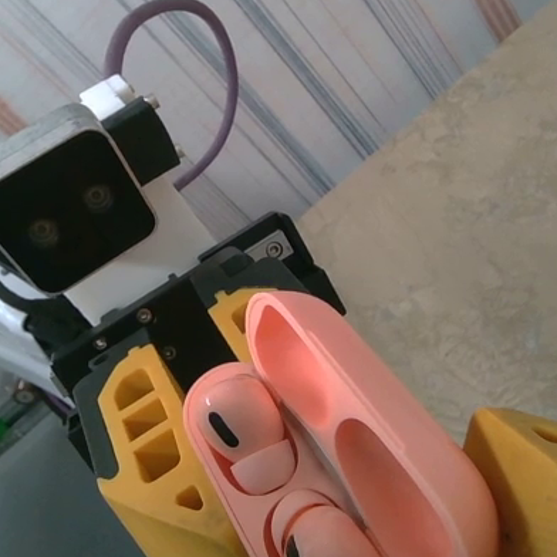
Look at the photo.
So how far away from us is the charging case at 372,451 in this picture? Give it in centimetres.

8.5 centimeters

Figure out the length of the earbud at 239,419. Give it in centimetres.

2.0 centimeters

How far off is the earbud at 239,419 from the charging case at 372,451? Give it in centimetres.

2.5 centimeters

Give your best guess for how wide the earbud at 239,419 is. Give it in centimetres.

1.3 centimeters

